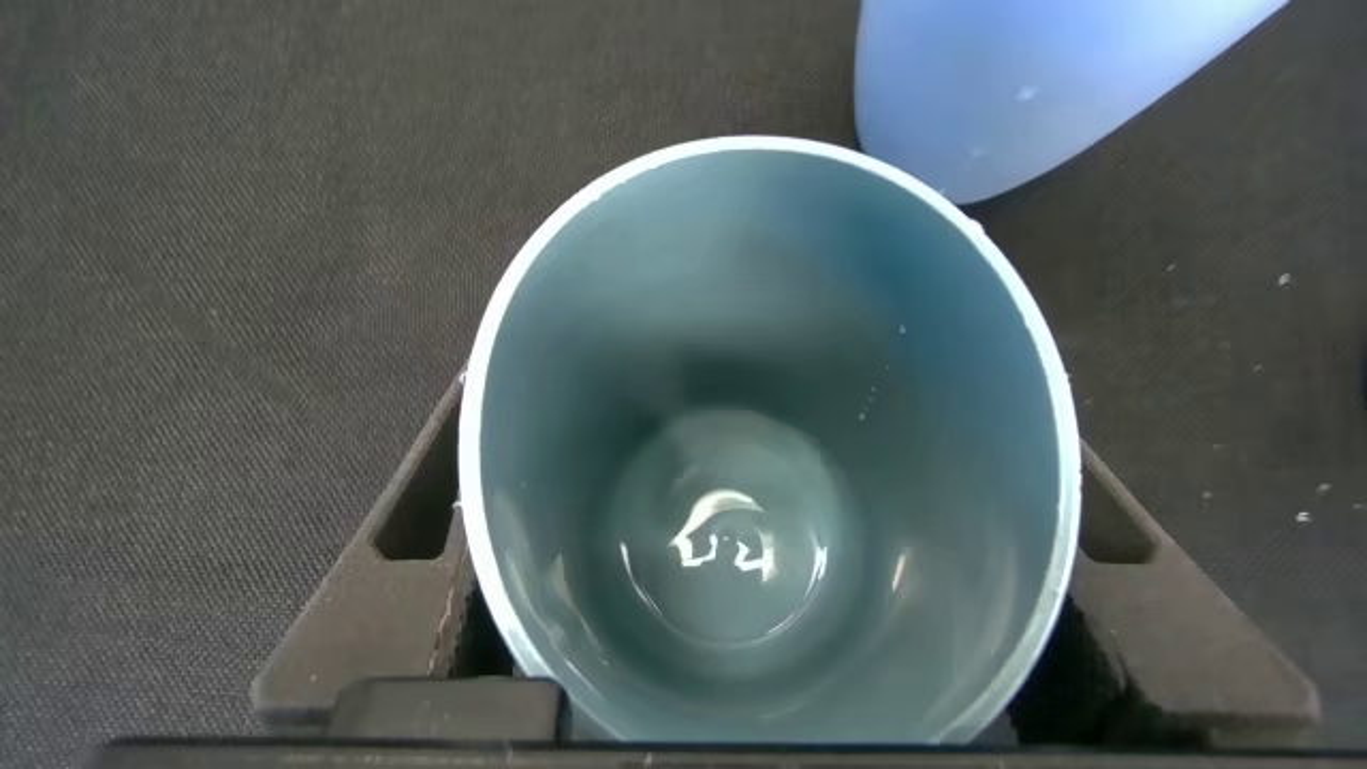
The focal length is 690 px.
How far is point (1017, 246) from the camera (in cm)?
19.5
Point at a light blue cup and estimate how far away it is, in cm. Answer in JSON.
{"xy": [998, 82], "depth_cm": 13.7}
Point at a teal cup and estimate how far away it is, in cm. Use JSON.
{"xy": [772, 462], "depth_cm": 14.9}
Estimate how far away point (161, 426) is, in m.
0.193
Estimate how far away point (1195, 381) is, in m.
0.186
